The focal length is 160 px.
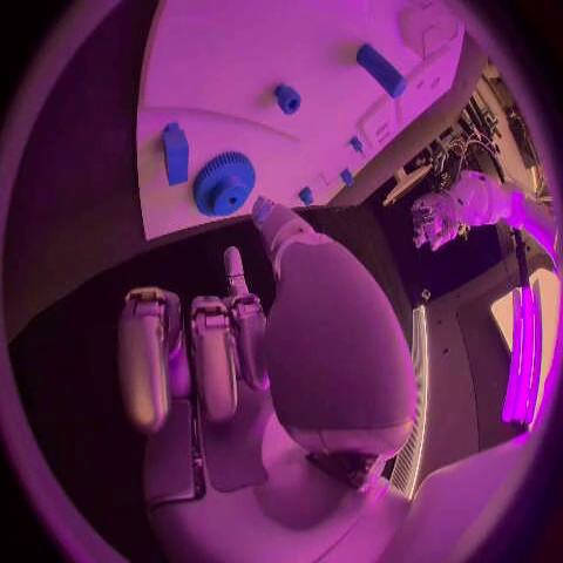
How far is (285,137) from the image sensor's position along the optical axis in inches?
4.97

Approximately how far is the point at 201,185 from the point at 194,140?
33mm

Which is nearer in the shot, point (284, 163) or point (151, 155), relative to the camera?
point (151, 155)

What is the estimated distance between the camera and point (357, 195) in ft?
1.58

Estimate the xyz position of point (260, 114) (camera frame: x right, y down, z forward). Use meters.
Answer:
(-0.011, -0.091, 0.084)

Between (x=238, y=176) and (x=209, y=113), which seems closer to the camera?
(x=209, y=113)

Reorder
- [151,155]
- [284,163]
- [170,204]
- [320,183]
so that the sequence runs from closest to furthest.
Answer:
1. [151,155]
2. [170,204]
3. [284,163]
4. [320,183]

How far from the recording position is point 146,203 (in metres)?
0.10

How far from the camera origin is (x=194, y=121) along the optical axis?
0.231ft

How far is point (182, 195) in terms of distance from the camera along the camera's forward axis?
117mm

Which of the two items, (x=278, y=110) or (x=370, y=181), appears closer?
(x=278, y=110)

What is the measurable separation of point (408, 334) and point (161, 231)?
7.431 ft

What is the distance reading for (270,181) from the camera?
178 millimetres

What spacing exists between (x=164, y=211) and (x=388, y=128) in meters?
0.33

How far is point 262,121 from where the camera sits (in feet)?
0.29

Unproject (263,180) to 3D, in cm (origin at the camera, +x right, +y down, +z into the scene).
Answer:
(-1.6, -9.5, 16.9)

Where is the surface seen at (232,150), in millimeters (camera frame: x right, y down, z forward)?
(-37, -86, 109)

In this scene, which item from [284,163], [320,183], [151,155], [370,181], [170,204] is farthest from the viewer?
[370,181]

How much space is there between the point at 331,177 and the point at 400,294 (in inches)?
83.43

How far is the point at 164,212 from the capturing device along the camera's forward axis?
0.387 ft

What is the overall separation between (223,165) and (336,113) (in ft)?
0.40

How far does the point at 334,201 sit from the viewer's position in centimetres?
40.7

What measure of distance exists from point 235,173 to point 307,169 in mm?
121
